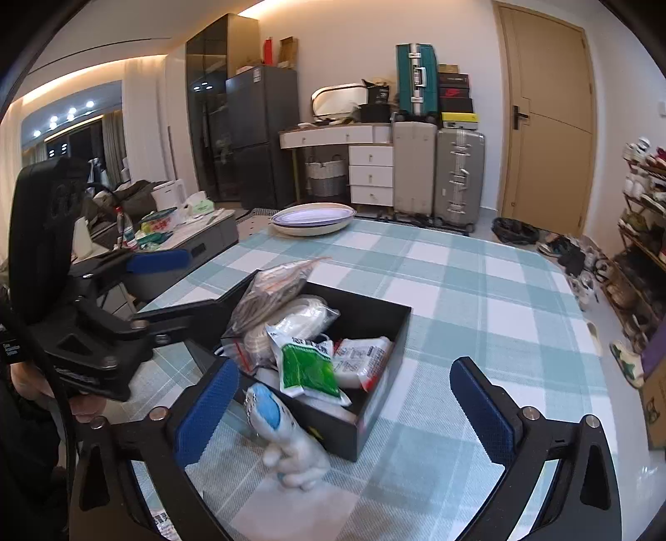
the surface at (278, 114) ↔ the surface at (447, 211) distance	170.4 centimeters.
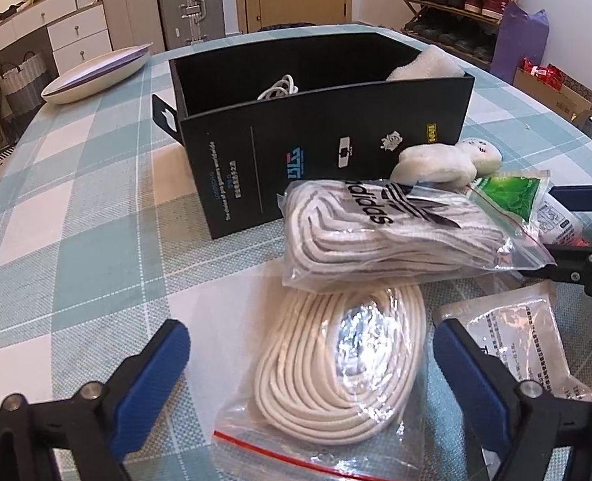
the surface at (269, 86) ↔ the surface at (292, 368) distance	21.0 centimeters.
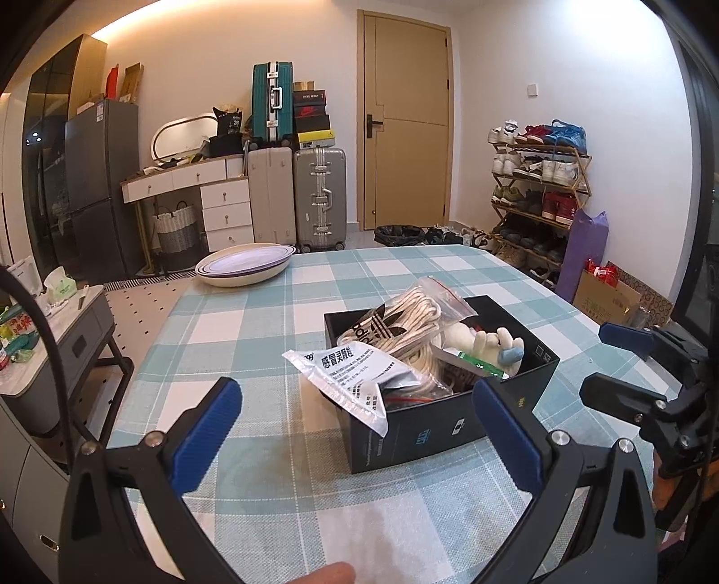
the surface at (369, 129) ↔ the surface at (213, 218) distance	145.5 centimeters.
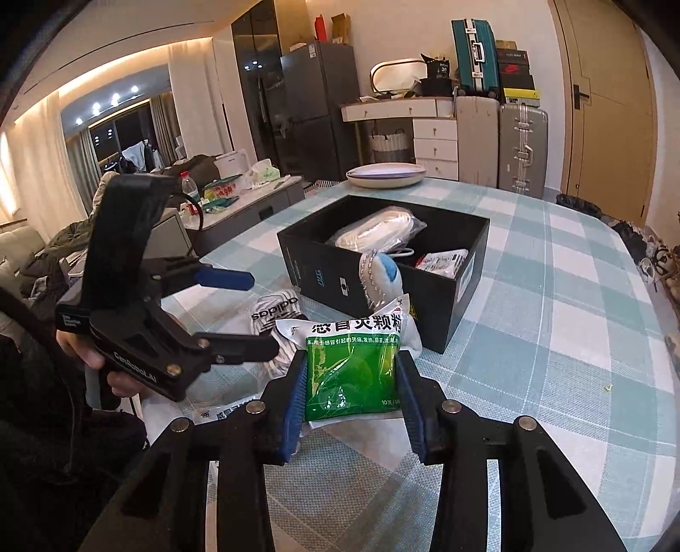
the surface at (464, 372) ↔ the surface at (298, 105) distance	265.3 centimeters.
